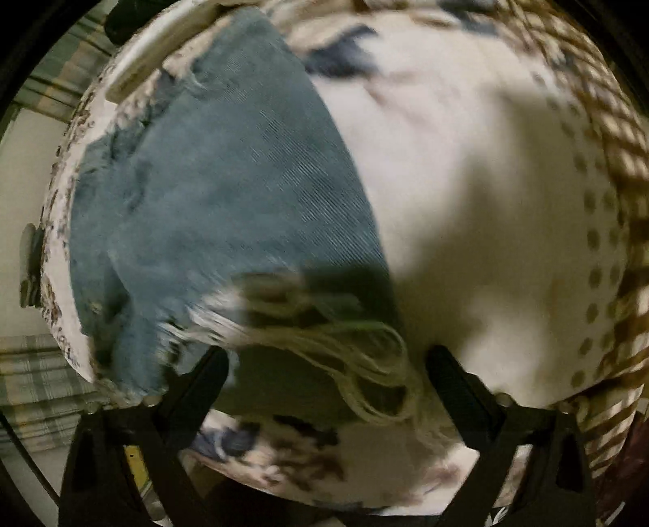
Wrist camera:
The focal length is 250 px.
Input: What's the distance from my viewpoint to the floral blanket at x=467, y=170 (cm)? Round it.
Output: I'd estimate 9 cm.
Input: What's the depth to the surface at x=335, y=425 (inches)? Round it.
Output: I'd estimate 4 in.
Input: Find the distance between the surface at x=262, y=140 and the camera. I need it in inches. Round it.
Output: It's 5 in away.
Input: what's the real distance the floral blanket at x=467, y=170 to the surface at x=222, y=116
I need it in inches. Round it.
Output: Straight line: 6 in.
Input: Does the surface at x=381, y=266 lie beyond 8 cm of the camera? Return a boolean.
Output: True
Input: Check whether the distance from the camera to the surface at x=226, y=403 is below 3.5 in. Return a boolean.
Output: False
